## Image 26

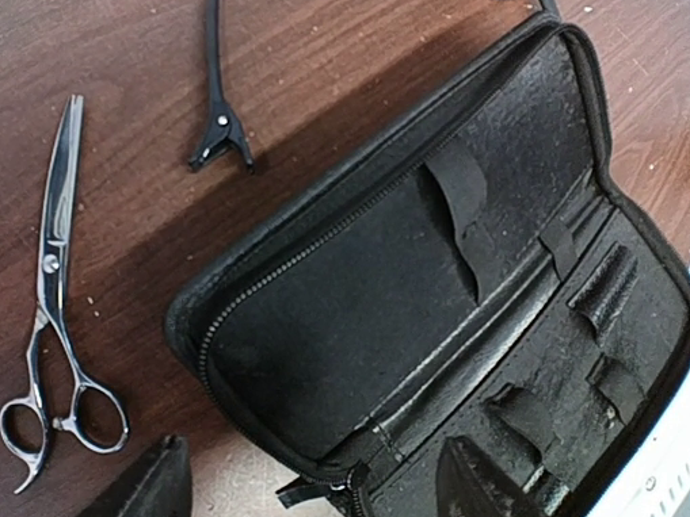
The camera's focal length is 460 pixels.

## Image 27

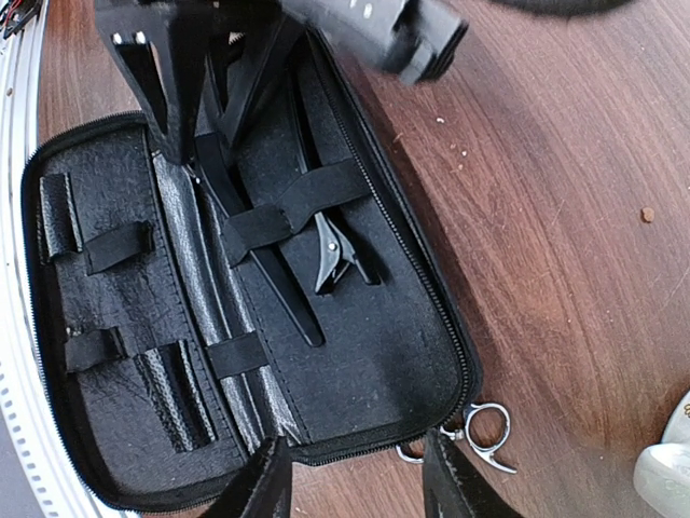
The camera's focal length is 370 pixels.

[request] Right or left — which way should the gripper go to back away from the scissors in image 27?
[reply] left
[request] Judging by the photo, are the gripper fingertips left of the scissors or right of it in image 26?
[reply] right
